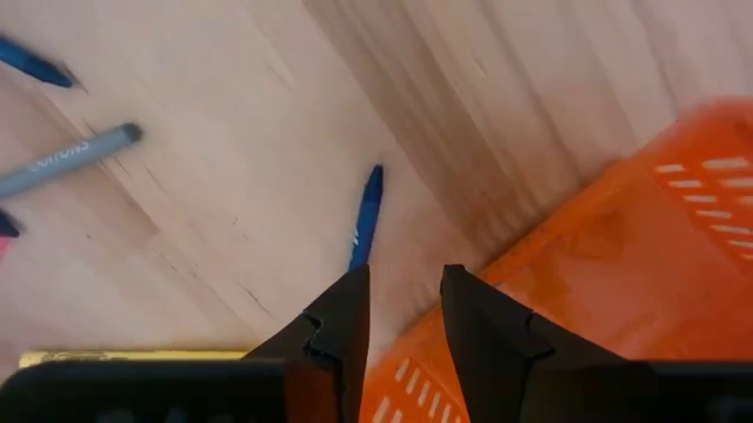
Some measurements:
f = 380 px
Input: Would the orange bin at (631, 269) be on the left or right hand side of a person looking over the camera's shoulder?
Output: right
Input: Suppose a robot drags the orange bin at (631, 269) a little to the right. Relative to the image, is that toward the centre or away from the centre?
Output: away from the centre
